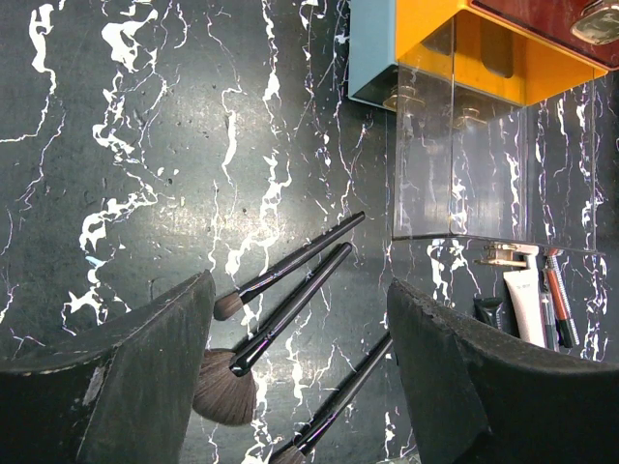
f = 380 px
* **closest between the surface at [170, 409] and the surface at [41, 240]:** The surface at [170, 409].
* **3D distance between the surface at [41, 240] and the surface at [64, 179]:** 4.6 cm.
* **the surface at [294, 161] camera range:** 34.5 cm.
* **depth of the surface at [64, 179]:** 26.8 cm.
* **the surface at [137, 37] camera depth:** 29.8 cm.
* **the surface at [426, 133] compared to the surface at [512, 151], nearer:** The surface at [426, 133].
